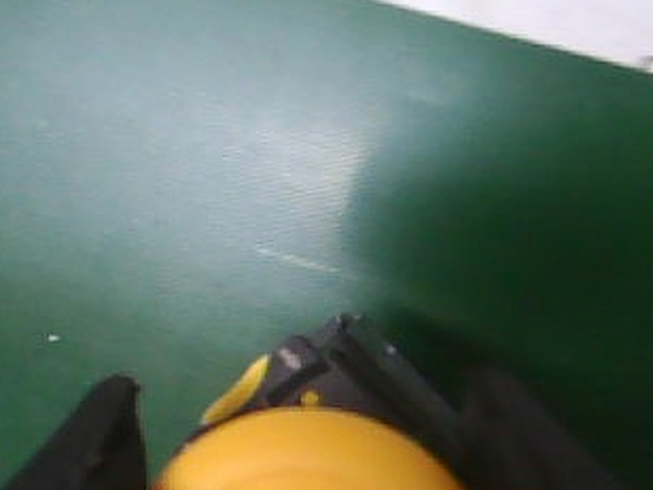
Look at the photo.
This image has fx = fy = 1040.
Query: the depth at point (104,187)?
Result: Estimated at 19.8cm.
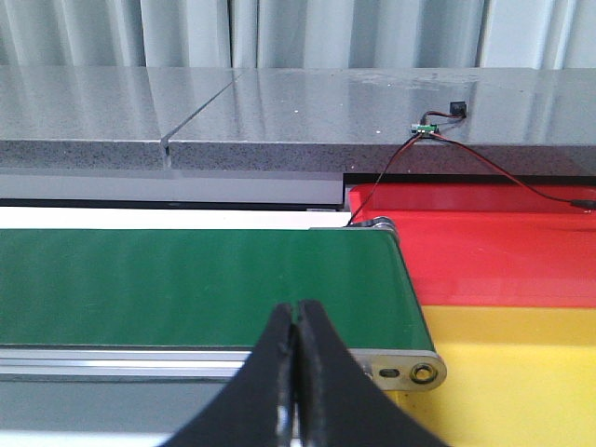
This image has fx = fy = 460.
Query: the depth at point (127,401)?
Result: Estimated at 30.5cm.
